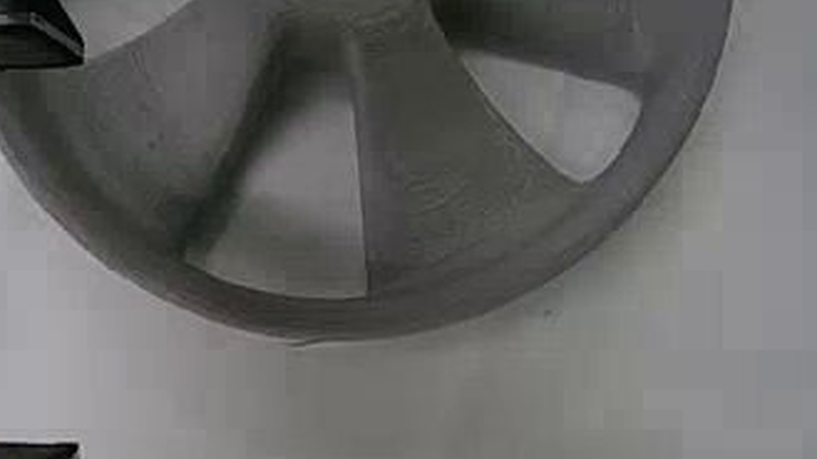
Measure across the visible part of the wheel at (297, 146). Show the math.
Physical span ≈ 24.3 cm
Opposite edges: (3, 146), (679, 146)
Apparent span = 679 − 3 = 676 px
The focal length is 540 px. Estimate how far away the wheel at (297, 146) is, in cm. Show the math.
Distance from the camera = focal length × physical span / apparent span = 540 × 24.3 / 676 = 19.4 cm
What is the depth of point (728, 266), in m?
0.232
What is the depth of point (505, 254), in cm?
20.1
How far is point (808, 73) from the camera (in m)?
0.238
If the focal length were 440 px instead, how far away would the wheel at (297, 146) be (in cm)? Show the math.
Distance from the camera = focal length × physical span / apparent span = 440 × 24.3 / 676 = 15.8 cm
